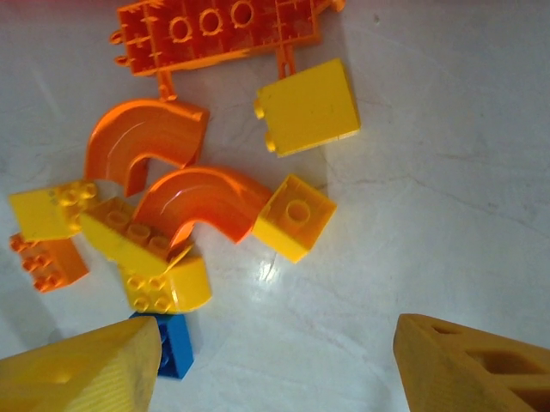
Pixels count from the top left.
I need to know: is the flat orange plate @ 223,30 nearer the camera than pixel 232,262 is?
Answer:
yes
